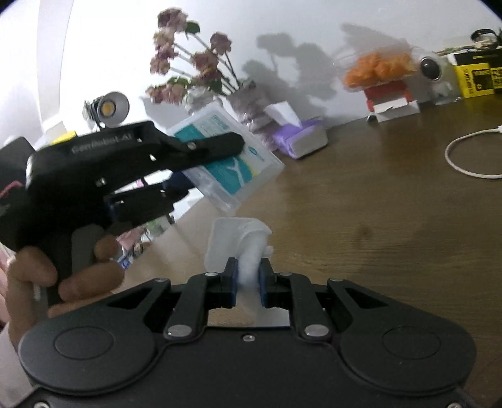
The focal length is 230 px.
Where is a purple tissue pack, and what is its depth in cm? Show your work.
Pixel: (293, 141)
Edges: (297, 126), (304, 155)
Size in pixels = √((304 - 297)² + (155 - 126)²) = 30 px
Physical size ≈ 7.0 cm
Distance = focal length · physical size / size in pixels = 230 · 7.0 / 30 = 53.7 cm
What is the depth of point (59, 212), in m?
0.10
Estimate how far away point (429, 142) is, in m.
0.29
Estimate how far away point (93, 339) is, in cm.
4.3
